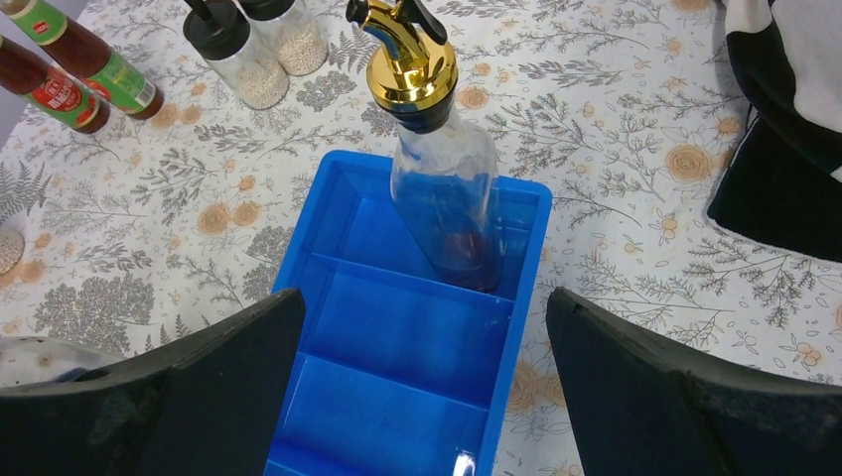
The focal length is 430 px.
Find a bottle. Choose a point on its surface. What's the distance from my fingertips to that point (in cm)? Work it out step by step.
Where the fingertips would meet: at (423, 295), depth ≈ 14.9 cm
Bottle: at (77, 49), depth ≈ 45.4 cm
Ahead = object depth - fingertip depth = 45.4 - 14.9 = 30.5 cm
Right of the fingertips ≈ -37.1 cm
Down from the fingertips ≈ -22.6 cm
Straight-line distance = sqrt(ahead^2 + right^2 + down^2) = sqrt(30.5^2 + (-37.1)^2 + (-22.6)^2) = 53.1 cm
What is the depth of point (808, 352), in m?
0.333
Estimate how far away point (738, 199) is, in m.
0.364
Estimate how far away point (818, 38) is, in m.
0.308
